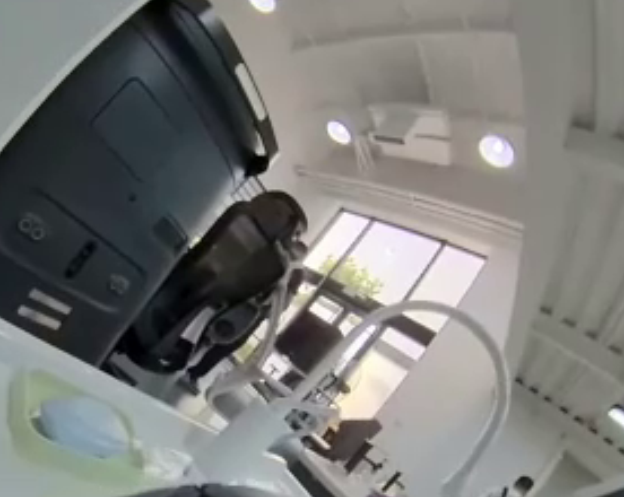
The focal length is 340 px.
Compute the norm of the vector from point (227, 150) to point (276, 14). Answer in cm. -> About 542.1 centimetres.
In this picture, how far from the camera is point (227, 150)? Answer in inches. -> It's 29.0 inches away.
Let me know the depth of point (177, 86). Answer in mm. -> Approximately 575 millimetres.
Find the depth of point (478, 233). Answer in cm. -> Looks like 564.0 centimetres.
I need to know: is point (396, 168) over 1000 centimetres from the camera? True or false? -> false
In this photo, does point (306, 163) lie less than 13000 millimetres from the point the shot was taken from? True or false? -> true
